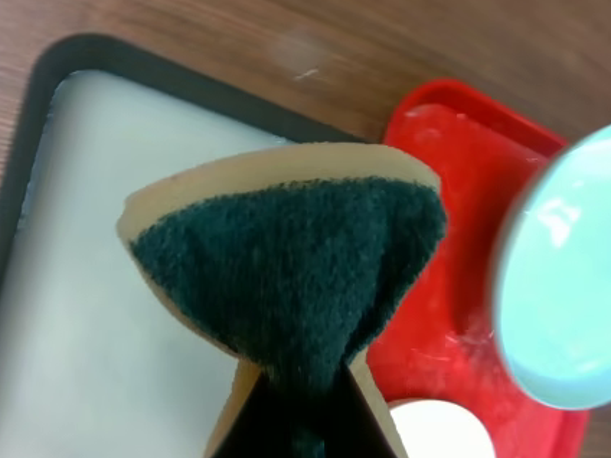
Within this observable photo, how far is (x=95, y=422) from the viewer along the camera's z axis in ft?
0.799

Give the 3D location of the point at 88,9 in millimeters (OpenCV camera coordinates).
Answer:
(-102, -103, 216)

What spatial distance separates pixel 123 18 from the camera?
22.3 cm

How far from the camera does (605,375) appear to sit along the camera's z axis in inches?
12.73

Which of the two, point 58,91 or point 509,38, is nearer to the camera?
point 58,91

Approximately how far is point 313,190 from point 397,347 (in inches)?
10.72

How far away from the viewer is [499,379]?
0.379 meters

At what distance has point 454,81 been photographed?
0.971 feet

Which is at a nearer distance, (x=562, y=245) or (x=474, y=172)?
(x=562, y=245)

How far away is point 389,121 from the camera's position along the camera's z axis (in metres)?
0.288

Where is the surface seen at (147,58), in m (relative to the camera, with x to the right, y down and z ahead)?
(-0.071, -0.077, 0.210)

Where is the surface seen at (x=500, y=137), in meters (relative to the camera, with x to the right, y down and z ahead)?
(0.143, -0.067, 0.340)

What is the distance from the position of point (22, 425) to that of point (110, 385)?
0.139 ft

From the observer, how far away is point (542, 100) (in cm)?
35.9

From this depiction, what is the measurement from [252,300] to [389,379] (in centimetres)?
27.4

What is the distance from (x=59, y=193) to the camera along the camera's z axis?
0.219 m

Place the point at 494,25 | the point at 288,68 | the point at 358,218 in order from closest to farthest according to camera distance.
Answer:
the point at 358,218 < the point at 288,68 < the point at 494,25

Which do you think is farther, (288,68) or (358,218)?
(288,68)

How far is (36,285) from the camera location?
0.725 feet

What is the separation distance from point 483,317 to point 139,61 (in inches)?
11.73

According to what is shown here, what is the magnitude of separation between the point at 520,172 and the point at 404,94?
0.122 m

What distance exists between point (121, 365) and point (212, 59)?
0.167 meters

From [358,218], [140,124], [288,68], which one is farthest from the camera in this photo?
[288,68]
